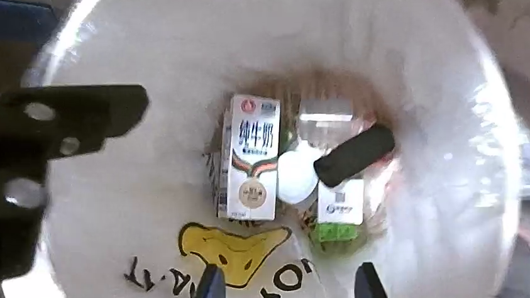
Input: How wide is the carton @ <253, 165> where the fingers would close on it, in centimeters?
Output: 5.7 cm
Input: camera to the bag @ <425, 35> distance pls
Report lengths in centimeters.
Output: 17.0 cm
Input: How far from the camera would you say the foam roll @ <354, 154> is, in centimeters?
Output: 37.4 cm
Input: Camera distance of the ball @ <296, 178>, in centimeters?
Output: 38.4 cm
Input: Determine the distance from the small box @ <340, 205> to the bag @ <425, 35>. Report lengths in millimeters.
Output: 231 mm
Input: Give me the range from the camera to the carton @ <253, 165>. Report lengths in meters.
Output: 0.374 m
